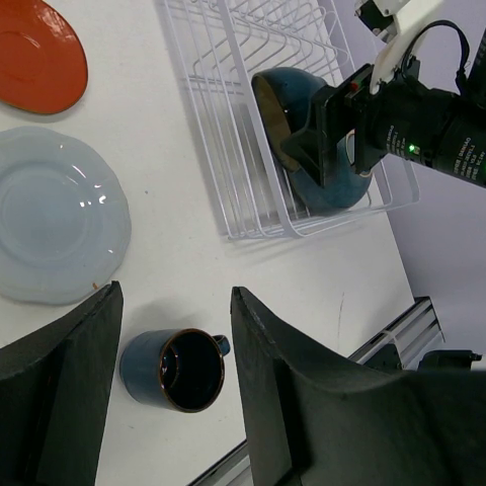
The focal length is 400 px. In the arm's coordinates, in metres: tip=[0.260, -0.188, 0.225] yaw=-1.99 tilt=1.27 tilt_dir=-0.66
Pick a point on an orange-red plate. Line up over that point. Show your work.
Orange-red plate: at (15, 48)
Where the gripper would land: (20, 331)
Error right in the picture ~ -0.043 m
Error up in the picture ~ 0.241 m
Picture right, in the arm's axes = (cos(yaw), sin(yaw)) = (cos(-1.99), sin(-1.99)) = (-0.407, -0.913)
Picture up, in the arm's axes = (-sin(yaw), cos(yaw)) = (0.913, -0.407)
Move = error right * picture right + error up * picture up = -0.043 * (-0.407, -0.913) + 0.241 * (0.913, -0.407) = (0.238, -0.059) m
Target = tip + move = (0.260, -0.188) + (0.238, -0.059) = (0.498, -0.247) m
Distance to move = sqrt(0.238**2 + (-0.059)**2) = 0.245 m
Already lined up (within 0.02 m)? 0.245 >= 0.02, so no
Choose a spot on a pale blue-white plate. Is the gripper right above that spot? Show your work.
Pale blue-white plate: at (37, 212)
Where the gripper would land: (20, 331)
Error right in the picture ~ -0.002 m
Error up in the picture ~ 0.098 m
Picture right, in the arm's axes = (cos(yaw), sin(yaw)) = (cos(-1.99), sin(-1.99)) = (-0.407, -0.913)
Picture up, in the arm's axes = (-sin(yaw), cos(yaw)) = (0.913, -0.407)
Move = error right * picture right + error up * picture up = -0.002 * (-0.407, -0.913) + 0.098 * (0.913, -0.407) = (0.090, -0.038) m
Target = tip + move = (0.260, -0.188) + (0.090, -0.038) = (0.350, -0.226) m
Distance to move = sqrt(0.090**2 + (-0.038)**2) = 0.098 m
Lined up (within 0.02 m)? 0.098 >= 0.02, so no
